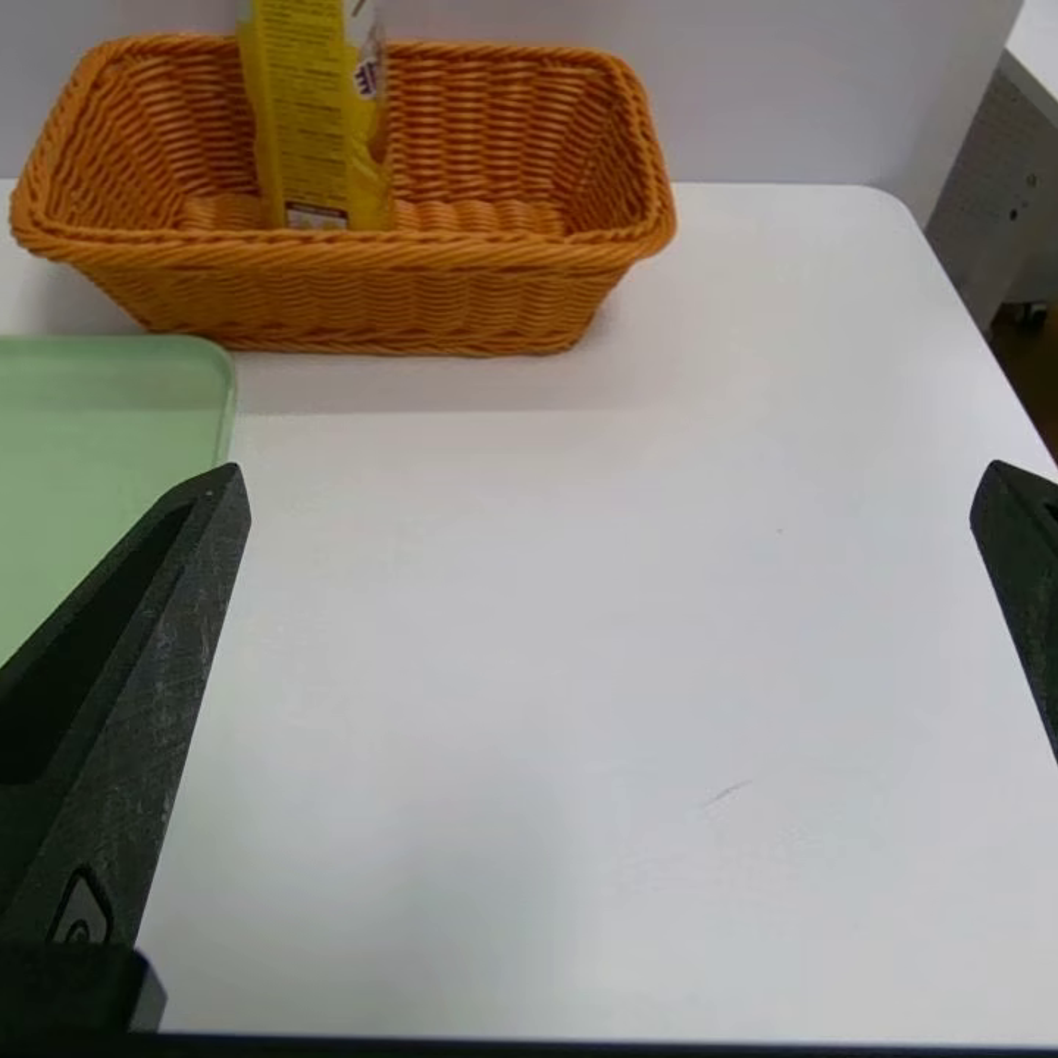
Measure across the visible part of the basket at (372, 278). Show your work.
Real size ~ 29.2 cm
Edges: (16, 186), (674, 205)
Apparent size = sqrt((674 - 16)**2 + (205 - 186)**2) = 658 px
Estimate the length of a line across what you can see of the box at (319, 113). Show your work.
Real size ~ 5.7 cm
Edges: (252, 115), (379, 113)
Apparent size = sqrt((379 - 252)**2 + (115 - 113)**2) = 127 px
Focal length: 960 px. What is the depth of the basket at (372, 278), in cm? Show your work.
Distance from the camera = focal length * real size / apparent size = 960 * 29.2 / 658 = 42.6 cm
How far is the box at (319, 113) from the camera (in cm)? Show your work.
Distance from the camera = focal length * real size / apparent size = 960 * 5.7 / 127 = 43.1 cm
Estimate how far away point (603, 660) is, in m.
0.383
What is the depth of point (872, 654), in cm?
39.2
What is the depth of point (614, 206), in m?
0.488
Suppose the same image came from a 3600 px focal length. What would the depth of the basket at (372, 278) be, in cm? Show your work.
Distance from the camera = focal length * real size / apparent size = 3600 * 29.2 / 658 = 159.8 cm
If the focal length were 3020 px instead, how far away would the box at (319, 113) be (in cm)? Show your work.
Distance from the camera = focal length * real size / apparent size = 3020 * 5.7 / 127 = 135.5 cm
